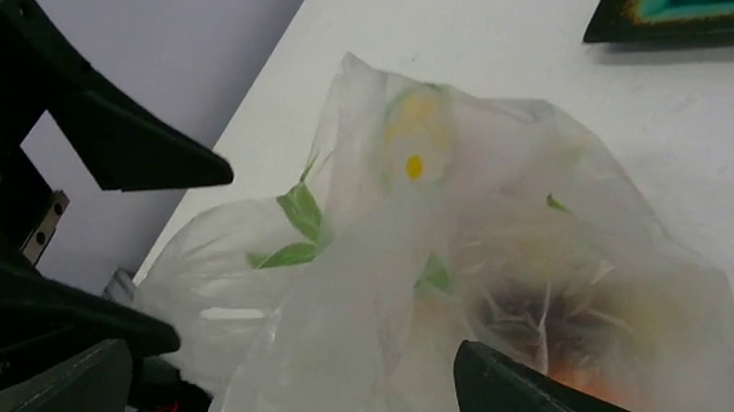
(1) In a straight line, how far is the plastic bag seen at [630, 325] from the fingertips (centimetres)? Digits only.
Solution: 26.5
